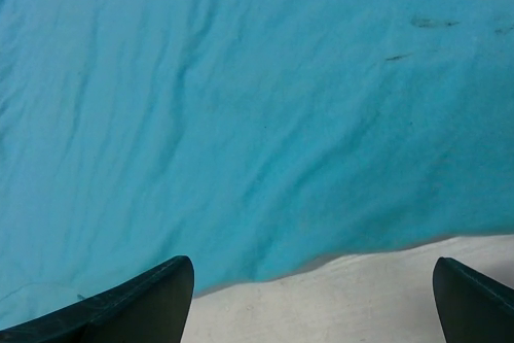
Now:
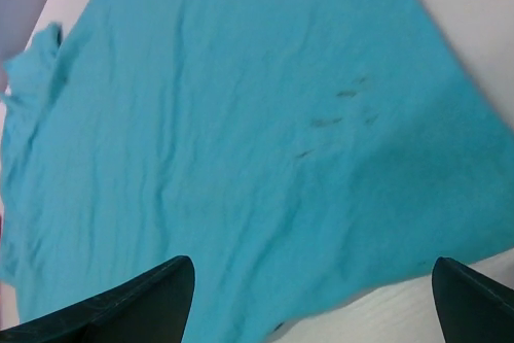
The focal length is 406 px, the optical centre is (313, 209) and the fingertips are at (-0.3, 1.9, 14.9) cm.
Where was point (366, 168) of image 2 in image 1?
[482, 89]
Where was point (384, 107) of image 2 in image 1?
out of view
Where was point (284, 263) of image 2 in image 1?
[340, 185]
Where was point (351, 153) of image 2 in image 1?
[464, 67]
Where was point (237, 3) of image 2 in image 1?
out of view
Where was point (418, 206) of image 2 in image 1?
out of view
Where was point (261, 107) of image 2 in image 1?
out of view
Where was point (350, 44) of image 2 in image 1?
out of view
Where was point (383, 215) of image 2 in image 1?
[491, 151]
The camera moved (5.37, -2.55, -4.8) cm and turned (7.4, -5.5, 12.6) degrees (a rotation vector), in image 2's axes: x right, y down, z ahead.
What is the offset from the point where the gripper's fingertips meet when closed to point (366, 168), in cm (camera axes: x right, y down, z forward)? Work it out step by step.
Same point in image 1: (482, 89)
Lens distortion: small
Corrected for the turn = (482, 89) rotated by (-7.4, 5.5, -12.6) degrees = (497, 102)
Disparity in x = 497 - 366 = 131 px
Pixels from centre = 497 - 313 = 184 px
Depth = (focal length * move right - pixels from centre * move ahead) / disparity = (406 * 5.37 - 184 * (-4.8)) / 131 = (2180.22 - (-883.2)) / 131 = 3063.42 / 131 = 23.4 cm
Right of the camera = (x - centre x) * depth / focal length = (366 - 313) * 23.4 / 406 = 3.1 cm
Down from the camera = (y - centre y) * depth / focal length = (168 - 209) * 23.4 / 406 = -2.4 cm
From the fingertips = (right, down, depth) - fingertips = (3.1, -2.4, 23.4) - (-0.3, 1.9, 14.9) = (3.4, -4.3, 8.5) cm
Between the fingers? no
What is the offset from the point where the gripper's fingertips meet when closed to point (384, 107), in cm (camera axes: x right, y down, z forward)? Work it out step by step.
Same point in image 1: out of view, so can't triangulate
Depth: about 22.8 cm
Right of the camera = (x - centre x) * depth / focal length = (384 - 313) * 22.8 / 406 = 4.0 cm
Down from the camera = (y - centre y) * depth / focal length = (107 - 209) * 22.8 / 406 = -5.7 cm
From the fingertips = (right, down, depth) - fingertips = (4.0, -5.7, 22.8) - (-0.3, 1.9, 14.9) = (4.3, -7.6, 7.9) cm
Between the fingers? no
